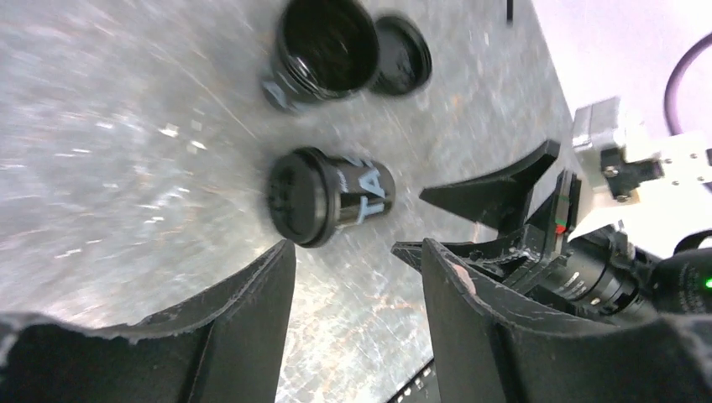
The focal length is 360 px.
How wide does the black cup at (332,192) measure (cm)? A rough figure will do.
roughly 7 cm

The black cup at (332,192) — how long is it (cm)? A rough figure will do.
roughly 11 cm

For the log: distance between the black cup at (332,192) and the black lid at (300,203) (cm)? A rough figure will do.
roughly 3 cm

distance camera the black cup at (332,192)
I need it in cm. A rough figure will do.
roughly 29 cm

